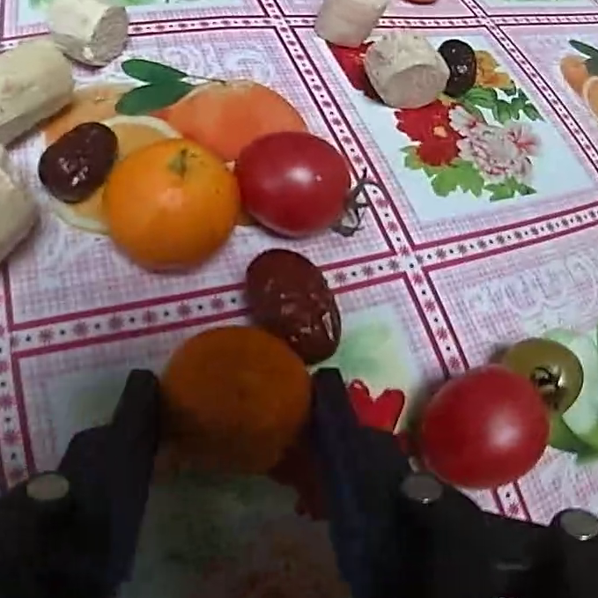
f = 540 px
After an up-down flip of the picture, where would the red tomato located at (485, 425) sit relative to the dark red date located at (293, 305): left or right? -> right
If a person has spotted the greenish tomato located at (547, 372), is looking rightward in the picture the right advice for finding the orange located at (236, 397)? -> no
If a robot asked for the leftmost of the orange located at (236, 397) and the red tomato located at (485, 425) picked the orange located at (236, 397), did it make a mistake? -> no
If you flipped this picture across its vertical axis, on which side of the greenish tomato located at (547, 372) would the dark red date located at (293, 305) be: left or right? -> right
